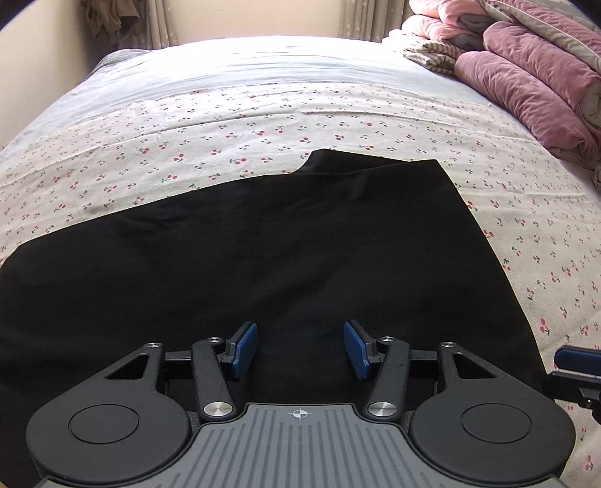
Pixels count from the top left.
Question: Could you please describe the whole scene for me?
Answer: A bed covered with a white sheet that has a small red print fills most of the view, and a black garment or cloth is spread out on it. Folded pink bedding is piled at the upper right, and there are curtains in the background. Parts of a black and grey robot gripper with blue-tipped fingers are visible along the bottom.

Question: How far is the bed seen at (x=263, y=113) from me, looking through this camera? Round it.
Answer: About 14 in

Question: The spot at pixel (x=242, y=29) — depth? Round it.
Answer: About 63 in

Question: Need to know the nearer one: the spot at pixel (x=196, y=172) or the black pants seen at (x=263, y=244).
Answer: The black pants seen at (x=263, y=244)

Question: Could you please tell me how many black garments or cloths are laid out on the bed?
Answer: One.

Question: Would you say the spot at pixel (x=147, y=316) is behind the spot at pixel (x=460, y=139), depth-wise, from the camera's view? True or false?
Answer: False

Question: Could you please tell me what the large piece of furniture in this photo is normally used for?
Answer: Sleeping or resting on.

